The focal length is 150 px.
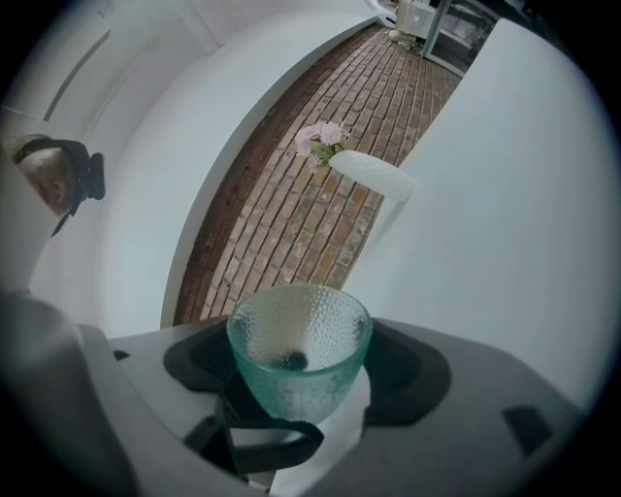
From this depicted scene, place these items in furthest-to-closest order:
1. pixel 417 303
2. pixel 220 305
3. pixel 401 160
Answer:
pixel 220 305 → pixel 401 160 → pixel 417 303

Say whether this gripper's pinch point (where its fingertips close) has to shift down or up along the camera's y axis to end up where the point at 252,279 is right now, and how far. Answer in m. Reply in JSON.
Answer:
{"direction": "down", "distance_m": 0.077}

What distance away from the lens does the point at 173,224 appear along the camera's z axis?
0.510m

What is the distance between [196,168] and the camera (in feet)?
1.658

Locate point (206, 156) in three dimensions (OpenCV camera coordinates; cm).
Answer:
(-42.3, -39.6, 50.1)

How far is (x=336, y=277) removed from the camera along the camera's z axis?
0.539 meters

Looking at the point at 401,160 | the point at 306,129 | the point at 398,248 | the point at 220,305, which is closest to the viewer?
the point at 398,248

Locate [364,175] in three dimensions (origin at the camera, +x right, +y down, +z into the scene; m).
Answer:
(0.134, -0.163, 0.293)

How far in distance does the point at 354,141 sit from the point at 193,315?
117.8 centimetres

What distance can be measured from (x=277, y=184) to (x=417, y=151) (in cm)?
51.5

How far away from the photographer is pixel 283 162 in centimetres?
59.1

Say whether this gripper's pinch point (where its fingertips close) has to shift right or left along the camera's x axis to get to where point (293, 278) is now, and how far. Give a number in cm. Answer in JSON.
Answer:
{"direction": "left", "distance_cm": 3.5}

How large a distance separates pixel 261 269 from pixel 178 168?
65.1 centimetres

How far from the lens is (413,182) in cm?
26.3

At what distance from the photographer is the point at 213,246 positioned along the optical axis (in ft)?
2.064

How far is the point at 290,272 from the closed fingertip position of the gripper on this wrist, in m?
0.465

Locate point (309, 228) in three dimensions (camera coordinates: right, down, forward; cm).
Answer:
(1.8, -7.7, 56.3)

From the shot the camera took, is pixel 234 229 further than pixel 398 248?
Yes

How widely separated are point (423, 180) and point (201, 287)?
36.20 inches

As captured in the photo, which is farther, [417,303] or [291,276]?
[291,276]

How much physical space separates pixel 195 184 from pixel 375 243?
0.714m

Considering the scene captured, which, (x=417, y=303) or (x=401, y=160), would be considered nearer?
(x=417, y=303)

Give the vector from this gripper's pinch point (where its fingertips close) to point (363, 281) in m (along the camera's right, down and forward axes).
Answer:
(0.158, 0.033, 0.247)

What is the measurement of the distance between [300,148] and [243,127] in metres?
0.442

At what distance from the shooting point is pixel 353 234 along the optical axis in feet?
1.752

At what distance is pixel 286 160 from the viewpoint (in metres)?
0.589

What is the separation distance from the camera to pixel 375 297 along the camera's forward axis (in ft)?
0.818
